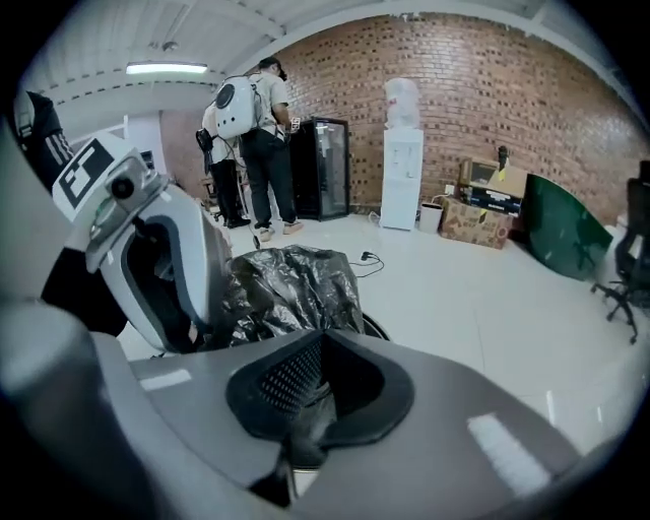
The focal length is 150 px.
The camera is separated from point [387, 241] by 1.143 m.
Looking through the camera, point [448, 317] is about 0.509 m away.
Checking point [432, 326] against point [274, 220], the farther from the camera turns out to be point [274, 220].
The distance from the camera to point [246, 222] is 1.801 m.
Between point [325, 197] and point [207, 325], the one that lies farther from the camera is point [325, 197].
